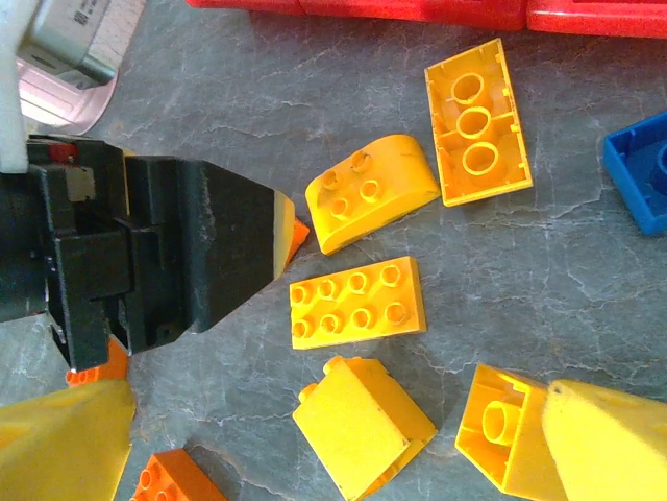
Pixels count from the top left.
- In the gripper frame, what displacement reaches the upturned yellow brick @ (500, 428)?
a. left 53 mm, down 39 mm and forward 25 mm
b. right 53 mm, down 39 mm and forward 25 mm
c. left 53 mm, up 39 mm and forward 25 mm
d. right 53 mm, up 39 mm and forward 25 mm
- b
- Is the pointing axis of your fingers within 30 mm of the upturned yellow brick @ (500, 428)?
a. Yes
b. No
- b
